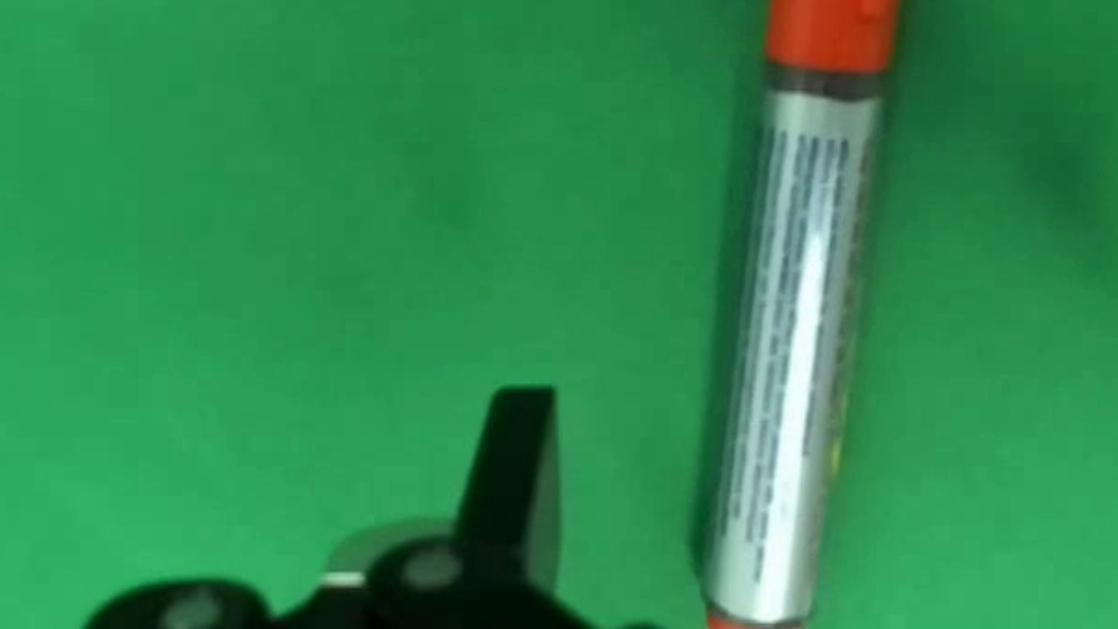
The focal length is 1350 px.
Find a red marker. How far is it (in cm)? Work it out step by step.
Pixel: (801, 275)
Endpoints: (750, 213), (865, 228)
Span in pixels = √((865 - 750)² + (228 - 213)²) = 116 px
Physical span ≈ 1.7 cm
Depth = focal length · physical span / span in pixels = 1350 · 1.7 / 116 = 19.8 cm
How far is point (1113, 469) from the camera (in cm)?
23.0
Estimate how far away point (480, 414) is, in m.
0.217
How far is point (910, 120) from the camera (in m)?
0.205
